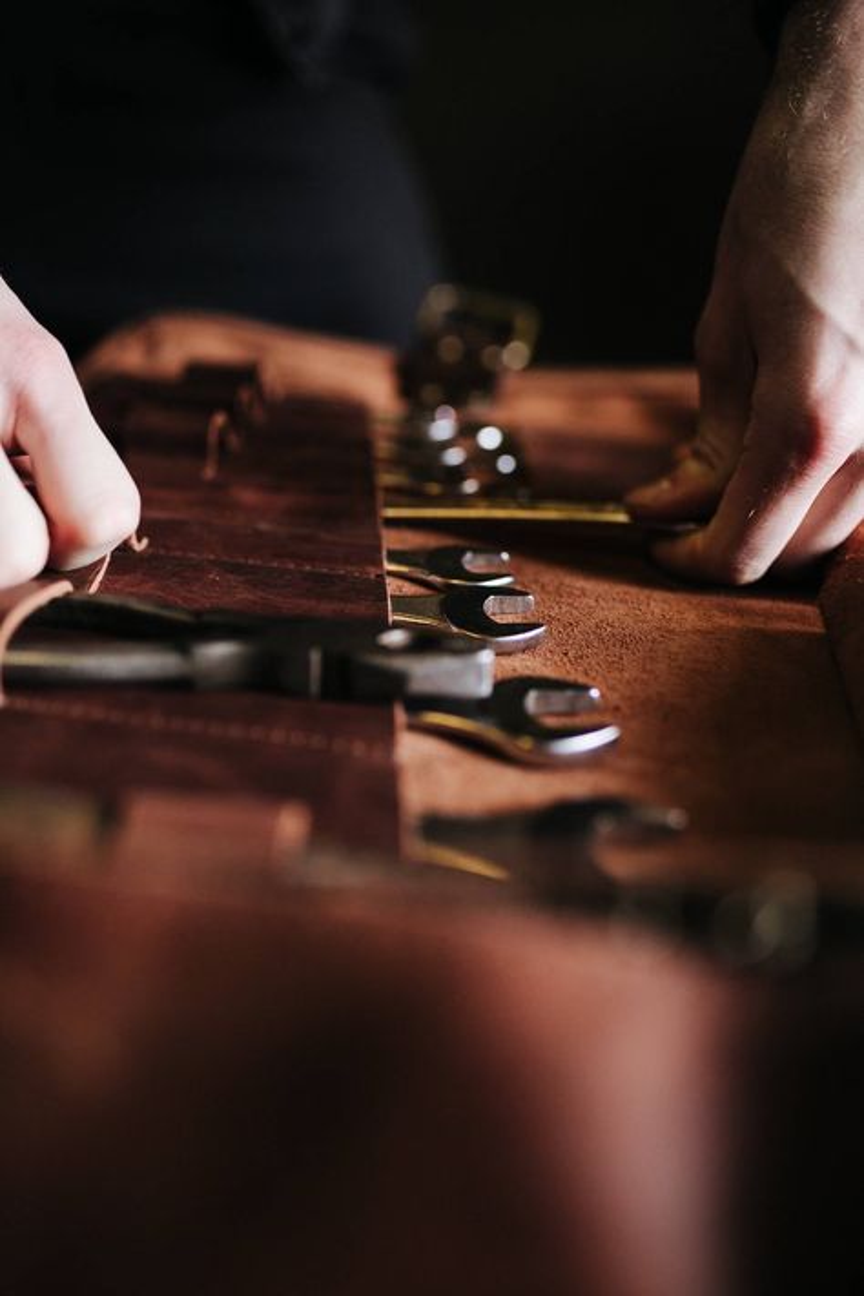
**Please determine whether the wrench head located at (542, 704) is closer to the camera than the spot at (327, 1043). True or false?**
False

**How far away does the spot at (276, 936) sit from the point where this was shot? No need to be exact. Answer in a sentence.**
I'd estimate 0.33 meters.

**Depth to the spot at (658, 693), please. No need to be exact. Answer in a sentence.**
I'd estimate 0.45 meters.

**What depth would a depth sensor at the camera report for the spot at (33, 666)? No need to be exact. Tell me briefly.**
Around 0.40 meters.

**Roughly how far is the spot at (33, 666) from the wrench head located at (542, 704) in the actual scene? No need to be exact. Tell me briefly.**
Looks like 0.11 meters.

